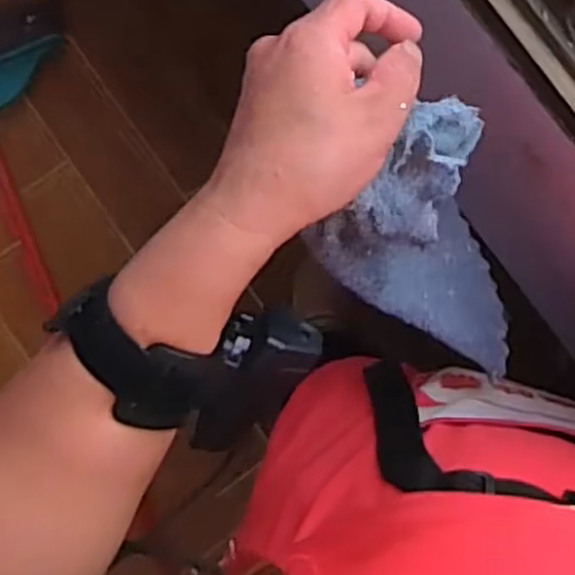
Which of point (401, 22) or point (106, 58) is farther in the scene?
point (106, 58)

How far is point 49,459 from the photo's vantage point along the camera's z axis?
0.329 meters

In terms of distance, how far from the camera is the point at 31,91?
1409 millimetres

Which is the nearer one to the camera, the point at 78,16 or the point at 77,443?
the point at 77,443

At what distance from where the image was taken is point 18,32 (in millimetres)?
1380

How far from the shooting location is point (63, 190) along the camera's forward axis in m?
1.407

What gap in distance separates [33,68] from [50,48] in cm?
4.4

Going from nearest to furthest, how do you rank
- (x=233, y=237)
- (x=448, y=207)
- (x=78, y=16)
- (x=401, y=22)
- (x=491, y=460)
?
(x=233, y=237) < (x=401, y=22) < (x=491, y=460) < (x=448, y=207) < (x=78, y=16)

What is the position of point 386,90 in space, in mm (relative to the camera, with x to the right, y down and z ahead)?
(41, -82, 317)

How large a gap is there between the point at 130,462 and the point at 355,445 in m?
0.214

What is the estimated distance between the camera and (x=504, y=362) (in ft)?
1.733

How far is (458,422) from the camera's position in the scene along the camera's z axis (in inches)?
20.69

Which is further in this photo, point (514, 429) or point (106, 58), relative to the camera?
point (106, 58)

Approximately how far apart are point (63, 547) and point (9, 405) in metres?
0.058

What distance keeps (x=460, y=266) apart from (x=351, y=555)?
0.885 feet

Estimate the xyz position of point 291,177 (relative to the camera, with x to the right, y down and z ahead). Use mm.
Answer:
(2, -43, 303)

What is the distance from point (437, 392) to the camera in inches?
22.86

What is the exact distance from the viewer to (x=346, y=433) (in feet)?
1.825

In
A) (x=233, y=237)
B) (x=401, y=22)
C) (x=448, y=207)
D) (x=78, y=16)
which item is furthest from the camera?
(x=78, y=16)

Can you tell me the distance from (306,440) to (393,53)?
32.6 centimetres

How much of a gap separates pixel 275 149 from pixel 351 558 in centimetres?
14.9

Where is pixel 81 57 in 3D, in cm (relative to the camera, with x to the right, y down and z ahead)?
(-35.3, -40.7, 141.6)

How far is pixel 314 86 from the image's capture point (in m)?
0.301
